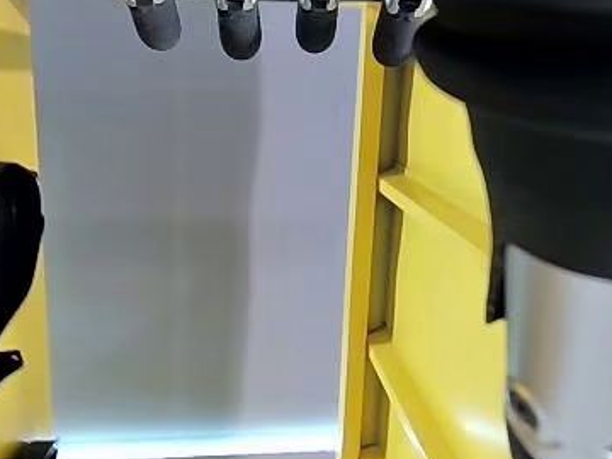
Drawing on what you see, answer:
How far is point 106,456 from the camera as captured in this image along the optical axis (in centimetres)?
97.6

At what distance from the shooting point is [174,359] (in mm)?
943

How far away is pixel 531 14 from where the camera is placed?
54mm

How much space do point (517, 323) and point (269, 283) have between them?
86.4 centimetres

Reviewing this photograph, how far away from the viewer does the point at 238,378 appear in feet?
3.195

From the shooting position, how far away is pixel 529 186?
63mm

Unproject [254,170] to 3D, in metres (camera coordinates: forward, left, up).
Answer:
(0.861, 0.086, 0.097)

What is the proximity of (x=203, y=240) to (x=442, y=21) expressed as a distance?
843mm

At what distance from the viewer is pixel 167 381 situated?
3.126 ft

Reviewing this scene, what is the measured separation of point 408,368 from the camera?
1.801 ft

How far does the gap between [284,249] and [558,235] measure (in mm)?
853

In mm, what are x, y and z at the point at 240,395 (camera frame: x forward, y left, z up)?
(984, 121, -299)

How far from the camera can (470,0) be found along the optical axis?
58 mm

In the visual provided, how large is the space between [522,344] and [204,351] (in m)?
0.921

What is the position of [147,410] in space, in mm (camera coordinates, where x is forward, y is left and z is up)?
(963, 287, -324)

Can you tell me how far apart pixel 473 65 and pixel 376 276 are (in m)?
0.530

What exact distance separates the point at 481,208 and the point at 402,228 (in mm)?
147

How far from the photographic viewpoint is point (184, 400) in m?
0.970
